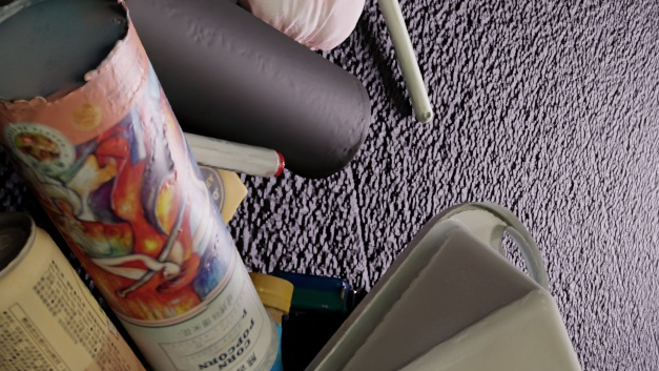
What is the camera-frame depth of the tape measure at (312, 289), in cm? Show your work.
Edge pixels: (271, 274), (348, 282)
Actual span across the view ~ 4.8 cm
Span in pixels = sqrt((348 - 271)**2 + (282 - 274)**2) = 77 px
Focal length ~ 960 px
Depth = focal length * actual span / span in pixels = 960 * 4.8 / 77 = 59.8 cm
